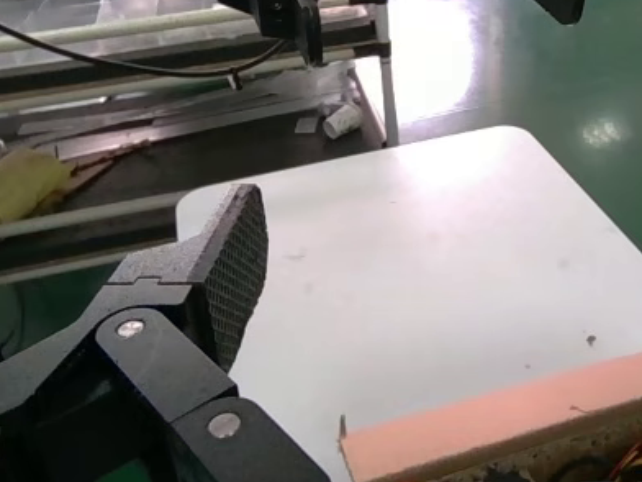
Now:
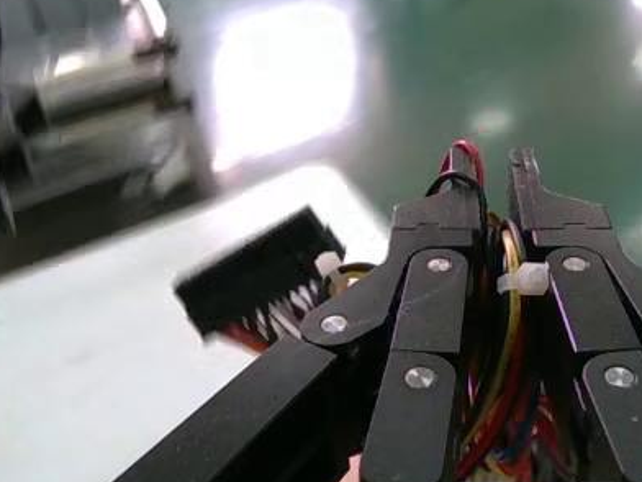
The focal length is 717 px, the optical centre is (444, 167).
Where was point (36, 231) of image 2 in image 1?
[213, 154]
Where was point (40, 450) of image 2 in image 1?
[267, 331]
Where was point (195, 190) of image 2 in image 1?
[363, 136]
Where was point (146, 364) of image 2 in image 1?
[361, 273]
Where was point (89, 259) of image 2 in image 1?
[300, 174]
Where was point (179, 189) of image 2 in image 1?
[349, 132]
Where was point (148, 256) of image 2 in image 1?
[355, 179]
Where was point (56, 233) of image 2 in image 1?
[236, 158]
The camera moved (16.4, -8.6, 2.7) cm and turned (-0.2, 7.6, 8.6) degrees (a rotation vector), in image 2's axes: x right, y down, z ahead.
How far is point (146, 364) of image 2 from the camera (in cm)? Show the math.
Match in image 1: (361, 273)
Lens distortion: small
Without the rotation = (361, 273) rotated by (0.2, -7.6, -8.6) degrees = (280, 292)
Disparity in x = 280 - 146 = 134 px
Pixels from centre = 280 - 444 = -164 px
Depth = (focal length * move right - pixels from centre * move ahead) / disparity = (717 * 16.4 - (-164) * 2.7) / 134 = (11758.8 - (-442.8)) / 134 = 12201.6 / 134 = 91.1 cm
